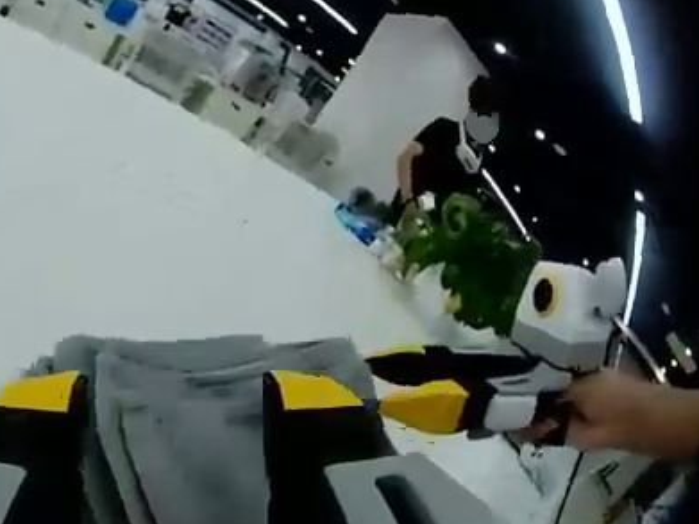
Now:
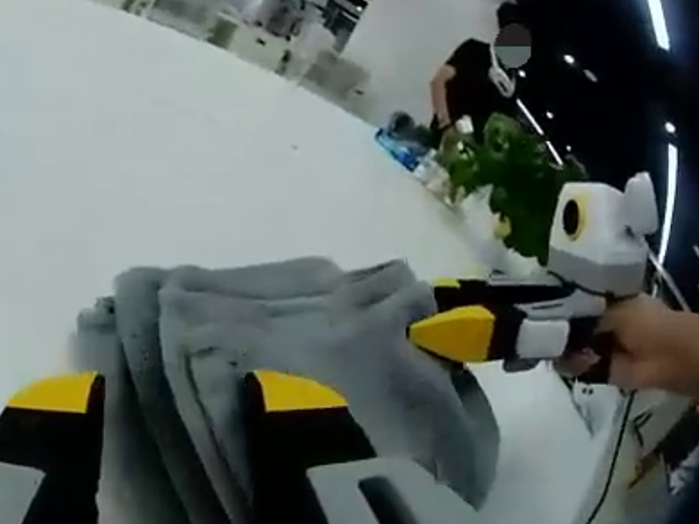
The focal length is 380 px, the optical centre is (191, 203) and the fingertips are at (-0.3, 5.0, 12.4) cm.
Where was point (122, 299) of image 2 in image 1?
[61, 360]
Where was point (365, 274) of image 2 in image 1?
[301, 348]
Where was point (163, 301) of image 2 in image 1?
[99, 365]
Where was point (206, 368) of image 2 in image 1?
[137, 423]
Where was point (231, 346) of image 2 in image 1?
[159, 409]
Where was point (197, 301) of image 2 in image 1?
[126, 369]
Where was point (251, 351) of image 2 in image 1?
[177, 416]
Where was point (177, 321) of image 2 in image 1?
[110, 383]
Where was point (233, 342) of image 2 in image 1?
[160, 407]
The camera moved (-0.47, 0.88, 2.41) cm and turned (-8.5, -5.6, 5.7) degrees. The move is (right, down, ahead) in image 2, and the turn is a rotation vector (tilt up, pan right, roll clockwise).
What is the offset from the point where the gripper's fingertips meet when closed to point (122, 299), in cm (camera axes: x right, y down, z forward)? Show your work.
In image 1: (61, 360)
Lens distortion: too large to triangulate
Estimated depth: about 14.9 cm
Right of the camera: about -2.8 cm
Down from the camera: about 3.9 cm
Offset = (right, down, depth) - fingertips = (-2.8, 3.9, 14.9) - (-0.3, 5.0, 12.4) = (-2.5, -1.1, 2.5) cm
Between the fingers? no
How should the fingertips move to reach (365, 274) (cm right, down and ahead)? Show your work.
In image 1: (301, 348)
Lens distortion: too large to triangulate
Estimated depth: about 21.1 cm
Right of the camera: about 10.6 cm
Down from the camera: about 4.3 cm
Offset = (right, down, depth) - fingertips = (10.6, 4.3, 21.1) - (-0.3, 5.0, 12.4) = (10.9, -0.7, 8.7) cm
Between the fingers? no
